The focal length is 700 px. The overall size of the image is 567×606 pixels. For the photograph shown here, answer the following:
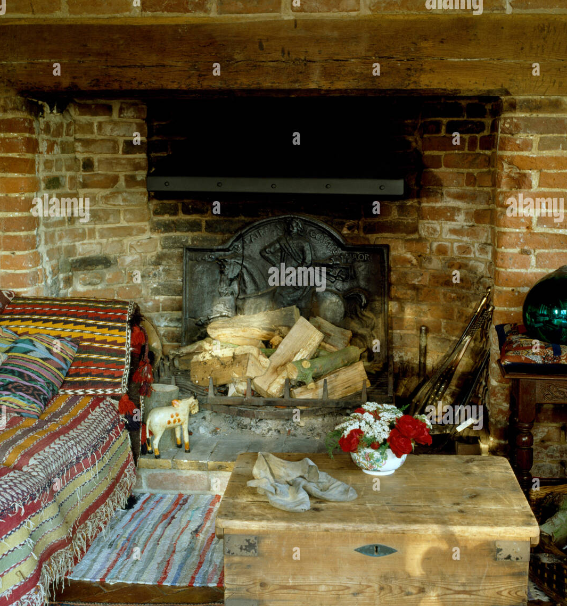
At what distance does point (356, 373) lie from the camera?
3.41 metres

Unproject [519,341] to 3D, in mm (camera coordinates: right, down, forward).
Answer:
(928, 150, 2748)

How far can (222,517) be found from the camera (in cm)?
203

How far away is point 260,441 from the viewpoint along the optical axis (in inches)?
132

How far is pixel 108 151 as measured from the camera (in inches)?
147

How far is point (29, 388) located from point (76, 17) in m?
1.54

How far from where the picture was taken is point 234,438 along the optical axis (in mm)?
3377

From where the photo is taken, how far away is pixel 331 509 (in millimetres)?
2069

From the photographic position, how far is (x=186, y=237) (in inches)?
152

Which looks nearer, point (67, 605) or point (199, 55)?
point (67, 605)

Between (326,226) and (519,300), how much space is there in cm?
110

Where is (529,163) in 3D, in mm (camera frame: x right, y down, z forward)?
(1034, -585, 2933)

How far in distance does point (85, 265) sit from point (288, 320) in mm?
1120

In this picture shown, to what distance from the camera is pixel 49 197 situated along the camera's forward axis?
347 cm

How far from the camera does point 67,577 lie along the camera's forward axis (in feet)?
8.41

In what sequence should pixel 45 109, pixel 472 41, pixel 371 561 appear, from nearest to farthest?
pixel 371 561 < pixel 472 41 < pixel 45 109

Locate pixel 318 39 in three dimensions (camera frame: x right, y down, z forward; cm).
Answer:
(14, -108, 288)

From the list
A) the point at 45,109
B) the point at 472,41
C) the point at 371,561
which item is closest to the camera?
the point at 371,561

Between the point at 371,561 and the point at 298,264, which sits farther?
the point at 298,264

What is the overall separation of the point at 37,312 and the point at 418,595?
6.64ft

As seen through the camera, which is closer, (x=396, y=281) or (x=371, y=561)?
(x=371, y=561)

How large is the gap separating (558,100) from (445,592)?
6.54 feet

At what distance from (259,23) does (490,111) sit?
4.21 ft
